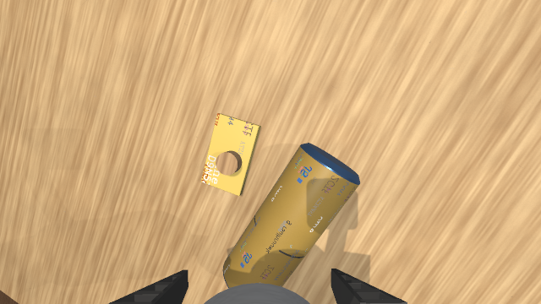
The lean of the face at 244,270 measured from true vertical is 69 degrees.
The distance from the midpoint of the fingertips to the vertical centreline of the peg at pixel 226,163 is 78 mm.
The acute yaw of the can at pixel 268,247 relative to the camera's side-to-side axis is 58 degrees.
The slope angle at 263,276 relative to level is 10 degrees.
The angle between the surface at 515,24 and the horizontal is 0 degrees.
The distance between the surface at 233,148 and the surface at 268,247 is 92 mm.
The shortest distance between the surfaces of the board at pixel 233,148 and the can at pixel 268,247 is 26 mm.
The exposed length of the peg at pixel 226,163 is 11 mm.
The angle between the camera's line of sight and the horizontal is 76 degrees.
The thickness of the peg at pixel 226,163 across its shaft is 21 mm.
